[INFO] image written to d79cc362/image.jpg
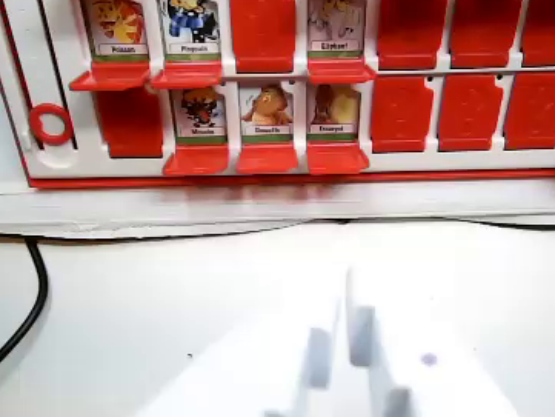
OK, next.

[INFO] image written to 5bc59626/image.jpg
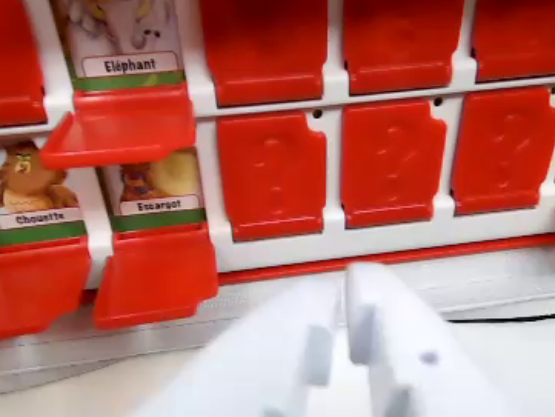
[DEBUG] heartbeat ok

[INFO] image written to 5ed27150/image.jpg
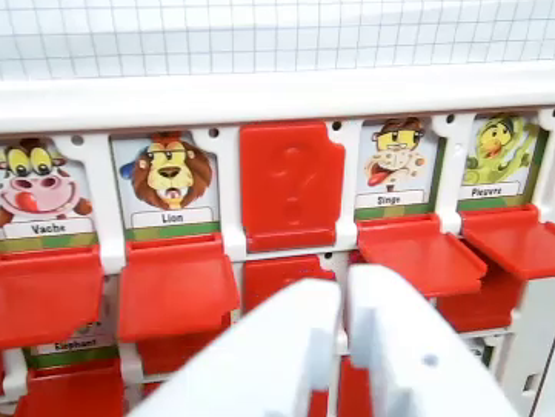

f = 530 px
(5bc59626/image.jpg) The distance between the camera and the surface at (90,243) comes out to 14.2 cm.
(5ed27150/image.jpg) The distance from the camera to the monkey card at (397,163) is 15.1 cm.
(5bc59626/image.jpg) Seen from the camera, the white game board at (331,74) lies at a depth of 12.8 cm.
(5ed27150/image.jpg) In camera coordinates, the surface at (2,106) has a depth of 11.7 cm.
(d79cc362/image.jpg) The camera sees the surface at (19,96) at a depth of 24.4 cm.
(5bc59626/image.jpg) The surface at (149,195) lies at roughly 14.4 cm from the camera.
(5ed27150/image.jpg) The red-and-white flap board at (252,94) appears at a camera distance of 12.7 cm.
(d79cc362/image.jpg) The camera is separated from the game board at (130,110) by 24.8 cm.
